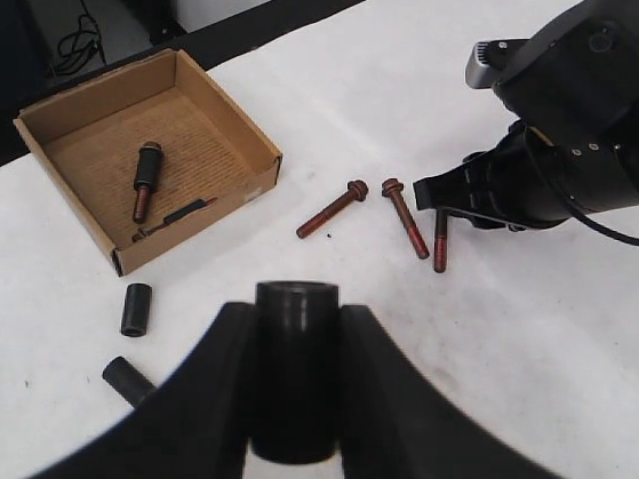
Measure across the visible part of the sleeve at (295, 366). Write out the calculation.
True size ≈ 3.3 cm
Edge pixels: (293, 464), (298, 282)
Size in the image = sqrt((298 - 293)^2 + (464 - 282)^2) = 182 px
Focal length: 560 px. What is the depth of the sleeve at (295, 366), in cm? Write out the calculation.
Distance from the camera = focal length * true size / size in the image = 560 * 3.3 / 182 = 10.2 cm
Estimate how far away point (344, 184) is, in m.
0.493
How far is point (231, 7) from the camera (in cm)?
134.8
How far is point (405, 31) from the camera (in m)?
0.625
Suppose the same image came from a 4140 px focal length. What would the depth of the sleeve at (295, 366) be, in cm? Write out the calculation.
Distance from the camera = focal length * true size / size in the image = 4140 * 3.3 / 182 = 75.1 cm
